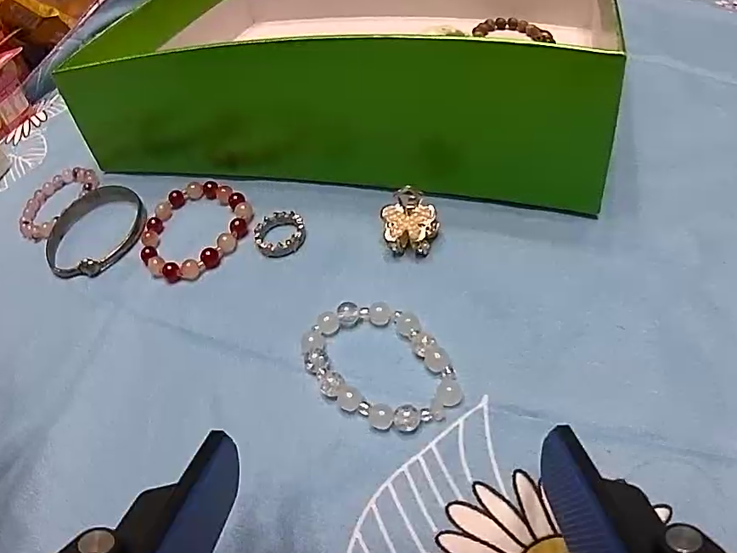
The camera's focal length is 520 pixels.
> To grasp the metal charm at (407, 222), what opening width is needed?
A) 0.023 m
B) 0.048 m
C) 0.103 m
A
> What is the distance between the camera and the green box at (332, 57)?
A) 0.287 m
B) 0.465 m
C) 0.177 m
C
> What's the camera depth reading for the metal charm at (407, 222)?
A) 0.137 m
B) 0.195 m
B
